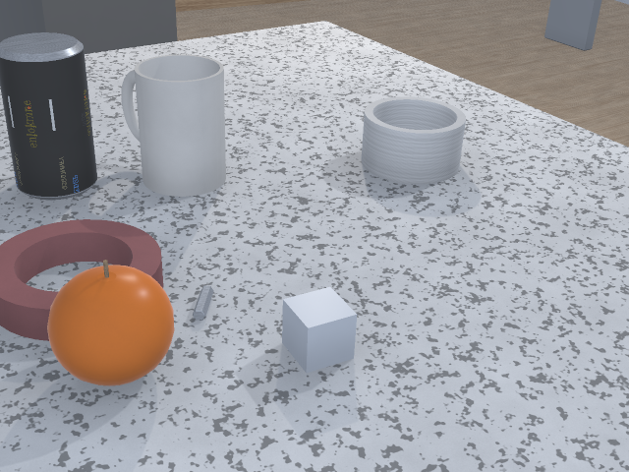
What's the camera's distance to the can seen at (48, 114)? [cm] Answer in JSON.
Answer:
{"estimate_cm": 62.2}
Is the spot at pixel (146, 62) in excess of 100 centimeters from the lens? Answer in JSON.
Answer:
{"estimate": false}
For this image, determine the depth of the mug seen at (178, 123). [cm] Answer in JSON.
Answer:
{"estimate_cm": 64.3}
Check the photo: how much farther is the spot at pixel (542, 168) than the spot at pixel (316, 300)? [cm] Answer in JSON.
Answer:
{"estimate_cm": 26.2}
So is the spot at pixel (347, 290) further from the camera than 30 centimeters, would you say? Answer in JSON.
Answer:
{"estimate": true}
